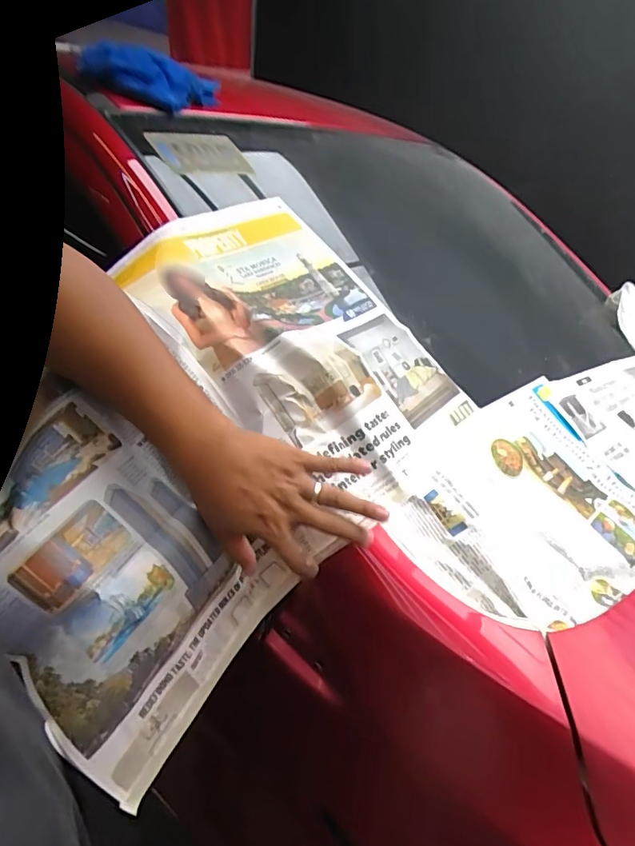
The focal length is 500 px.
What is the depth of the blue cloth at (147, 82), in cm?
89.9
